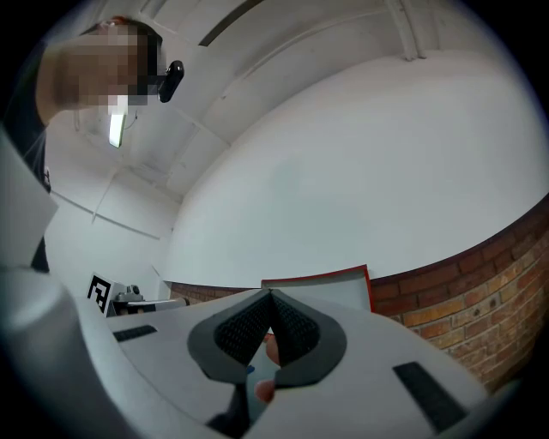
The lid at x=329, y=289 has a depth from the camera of 33.6 cm.
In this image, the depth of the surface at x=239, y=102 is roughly 110.0 cm.
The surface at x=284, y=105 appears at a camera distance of 107.2 cm.
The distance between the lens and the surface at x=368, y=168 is 38.7 cm.
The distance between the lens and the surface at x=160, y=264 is 168.9 cm.
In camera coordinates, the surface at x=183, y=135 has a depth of 137.4 cm.
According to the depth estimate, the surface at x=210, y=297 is 89.6 cm from the camera.
